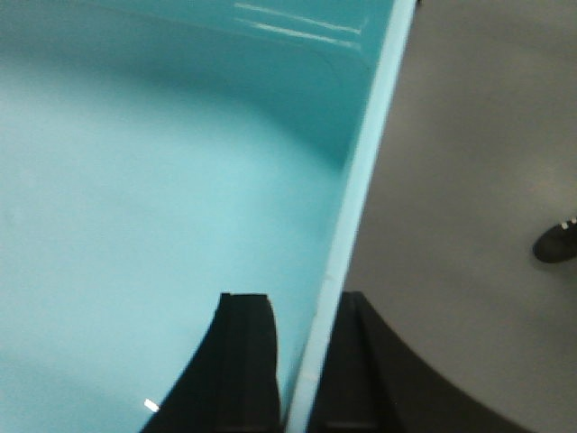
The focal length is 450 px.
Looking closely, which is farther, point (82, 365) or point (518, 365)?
point (518, 365)

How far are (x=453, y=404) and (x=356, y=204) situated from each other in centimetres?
6.5

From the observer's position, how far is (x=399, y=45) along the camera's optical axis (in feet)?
0.456

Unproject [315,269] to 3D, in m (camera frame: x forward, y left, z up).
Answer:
(0.220, -0.013, -0.033)

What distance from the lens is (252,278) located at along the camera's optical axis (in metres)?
0.208

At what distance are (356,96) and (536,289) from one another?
3.870 ft

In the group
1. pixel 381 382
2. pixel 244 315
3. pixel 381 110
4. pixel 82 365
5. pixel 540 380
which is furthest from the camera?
pixel 540 380

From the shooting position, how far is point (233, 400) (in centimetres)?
7.5

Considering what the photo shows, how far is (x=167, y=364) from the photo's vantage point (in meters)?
0.201

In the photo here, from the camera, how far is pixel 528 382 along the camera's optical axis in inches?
45.12

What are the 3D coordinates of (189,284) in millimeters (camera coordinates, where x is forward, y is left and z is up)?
(206, 45, -38)

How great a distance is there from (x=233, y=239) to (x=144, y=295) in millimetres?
47

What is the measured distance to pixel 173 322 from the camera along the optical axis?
20.3 centimetres

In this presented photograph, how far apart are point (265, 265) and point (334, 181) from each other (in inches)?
2.03

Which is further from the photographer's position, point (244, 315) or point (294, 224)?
point (294, 224)

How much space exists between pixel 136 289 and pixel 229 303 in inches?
4.33

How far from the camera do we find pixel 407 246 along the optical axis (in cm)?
122.8

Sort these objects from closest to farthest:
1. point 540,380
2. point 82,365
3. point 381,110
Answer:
point 381,110
point 82,365
point 540,380

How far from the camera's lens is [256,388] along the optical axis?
79mm

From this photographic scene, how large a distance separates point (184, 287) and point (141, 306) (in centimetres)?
2.0

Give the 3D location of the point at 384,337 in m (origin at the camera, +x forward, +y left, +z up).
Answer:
(0.093, -0.020, -0.028)

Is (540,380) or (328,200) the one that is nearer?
(328,200)

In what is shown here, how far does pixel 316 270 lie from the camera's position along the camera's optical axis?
0.723 ft
